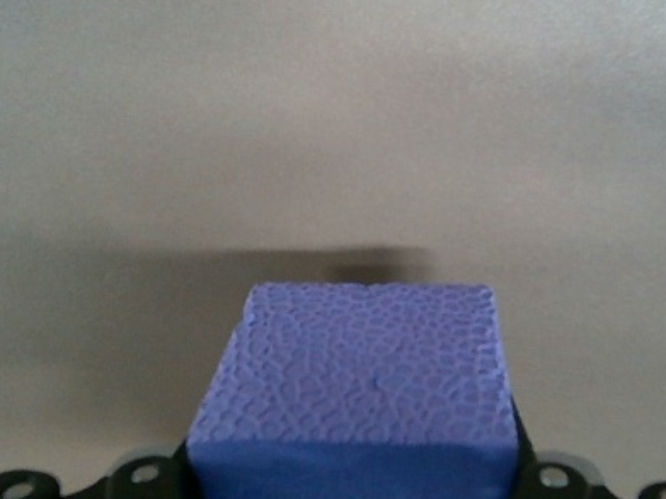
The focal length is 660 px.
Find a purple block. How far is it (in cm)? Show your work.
Pixel: (353, 438)
Opposite edges: (189, 435), (515, 435)
Span in the image = 515 - 189 = 326 px
Physical span: about 5.6 cm
Depth = focal length * physical span / span in the image = 660 * 5.6 / 326 = 11.3 cm
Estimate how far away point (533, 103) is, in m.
0.184
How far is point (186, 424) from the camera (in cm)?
20.3
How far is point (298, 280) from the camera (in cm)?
19.2
